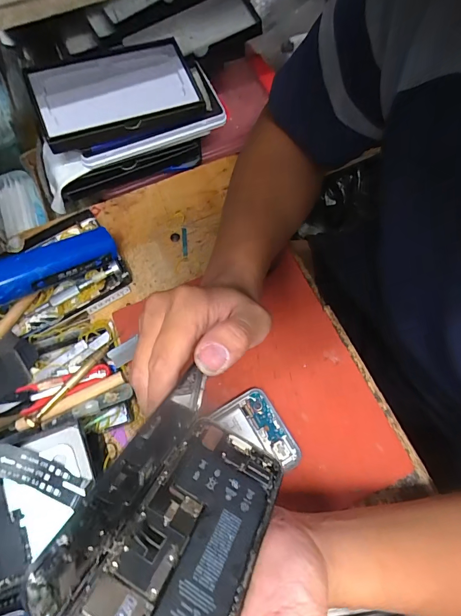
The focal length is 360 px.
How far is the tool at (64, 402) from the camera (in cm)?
32.6
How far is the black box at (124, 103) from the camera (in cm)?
40.4
